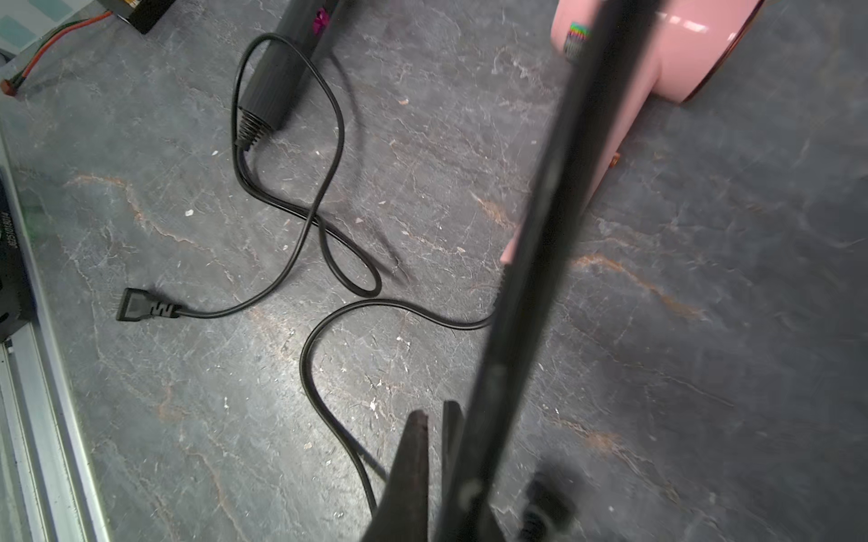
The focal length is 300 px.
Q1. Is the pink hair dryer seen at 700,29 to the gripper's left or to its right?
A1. right

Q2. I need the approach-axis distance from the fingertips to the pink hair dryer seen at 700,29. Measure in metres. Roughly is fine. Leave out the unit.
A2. 0.16

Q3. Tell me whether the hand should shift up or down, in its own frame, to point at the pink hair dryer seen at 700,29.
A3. up

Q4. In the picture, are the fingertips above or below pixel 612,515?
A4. above

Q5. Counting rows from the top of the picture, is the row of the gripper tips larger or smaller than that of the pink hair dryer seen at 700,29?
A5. larger

